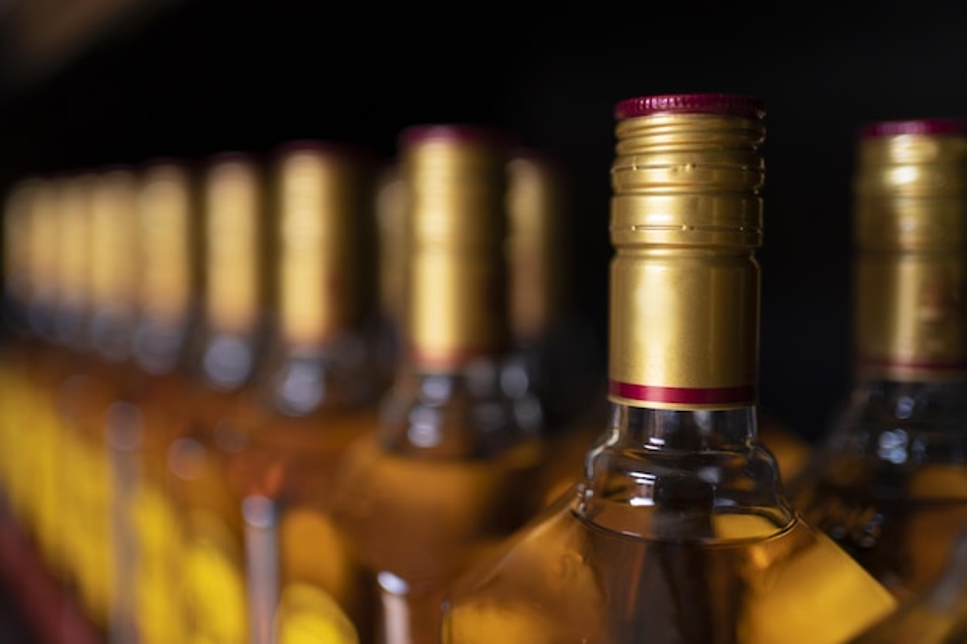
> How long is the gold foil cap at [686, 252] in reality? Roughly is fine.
Around 6 centimetres.
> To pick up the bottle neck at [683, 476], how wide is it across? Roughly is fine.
Around 3 centimetres.
